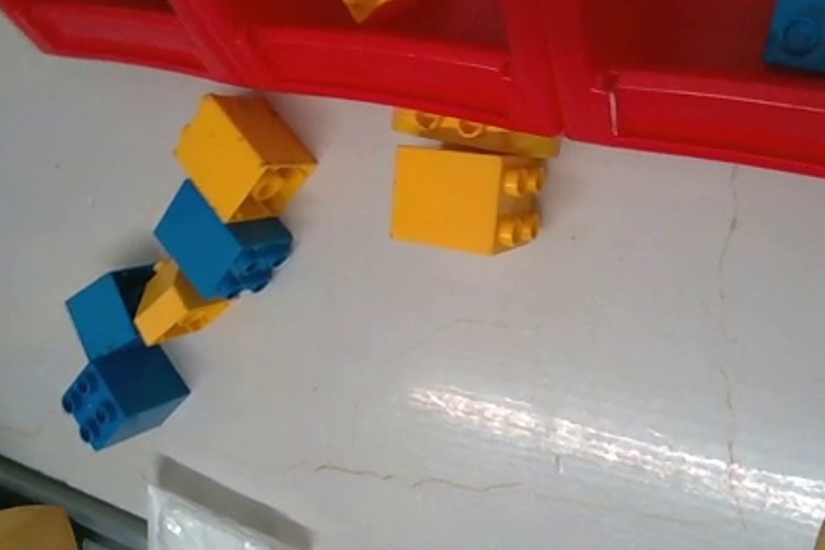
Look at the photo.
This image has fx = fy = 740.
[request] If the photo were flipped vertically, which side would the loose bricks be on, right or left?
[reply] left
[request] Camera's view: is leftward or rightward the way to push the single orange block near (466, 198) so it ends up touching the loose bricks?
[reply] leftward
